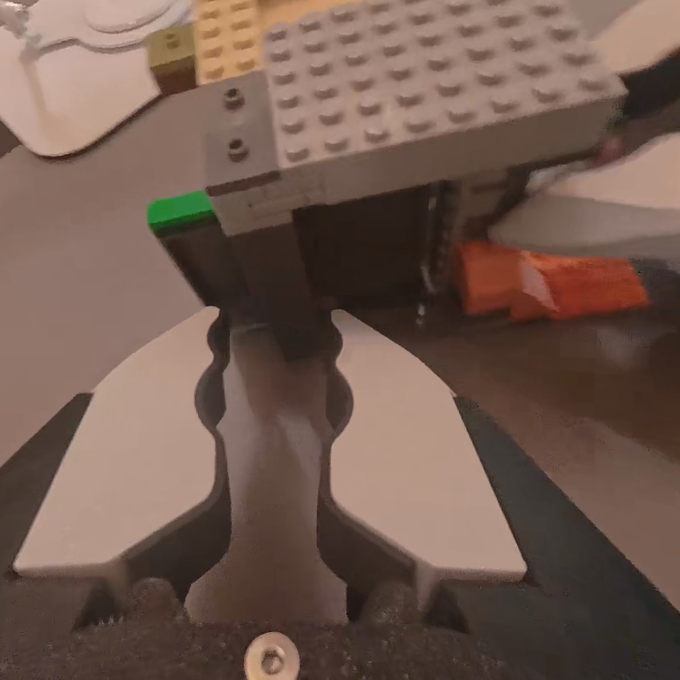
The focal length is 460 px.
Input: distance from camera to the spot at pixel (618, 463)?
A. 4.0in
B. 9.5in
C. 6.1in
D. 14.6in
Output: C. 6.1in
Input: depth from camera for the green tile at pixel (180, 209)
A. 4.4in
B. 7.7in
Output: A. 4.4in
Input: What's the distance to the brick model at pixel (414, 85) from the camera position?
A. 8.8in
B. 2.5in
C. 3.8in
D. 5.8in
Output: C. 3.8in
Input: If I'm looking through this camera, how far away is the spot at pixel (465, 272)?
A. 12.5in
B. 2.8in
C. 1.3in
D. 6.0in
Output: D. 6.0in
